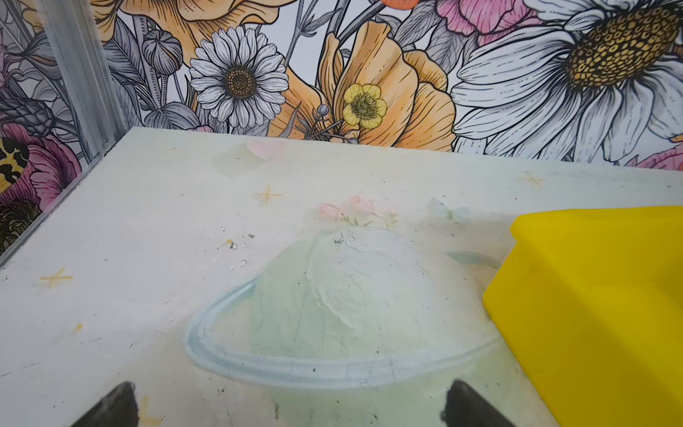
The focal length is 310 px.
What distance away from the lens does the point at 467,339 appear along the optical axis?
0.803 feet

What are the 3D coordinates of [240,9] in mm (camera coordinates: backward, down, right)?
(-361, -223, -119)

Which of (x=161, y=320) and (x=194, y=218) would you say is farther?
(x=194, y=218)

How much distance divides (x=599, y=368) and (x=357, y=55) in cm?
35.6

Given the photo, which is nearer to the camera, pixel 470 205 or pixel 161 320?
pixel 161 320

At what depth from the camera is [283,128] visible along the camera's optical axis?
17.72 inches

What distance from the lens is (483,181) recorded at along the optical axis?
418 millimetres

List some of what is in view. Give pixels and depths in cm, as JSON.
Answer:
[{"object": "bin", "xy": [633, 341], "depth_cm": 16.9}]

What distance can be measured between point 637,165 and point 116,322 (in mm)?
665

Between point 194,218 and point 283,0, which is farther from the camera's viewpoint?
point 283,0

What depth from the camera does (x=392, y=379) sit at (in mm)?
213

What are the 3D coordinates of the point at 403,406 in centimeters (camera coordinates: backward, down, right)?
(-20.1, 11.3, 3.7)

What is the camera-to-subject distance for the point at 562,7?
38.9 centimetres

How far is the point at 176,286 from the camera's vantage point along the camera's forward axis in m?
0.235

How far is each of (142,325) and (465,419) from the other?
0.213 metres

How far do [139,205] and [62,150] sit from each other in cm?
16.2

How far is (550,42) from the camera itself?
1.345 ft

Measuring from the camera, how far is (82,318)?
0.201 m
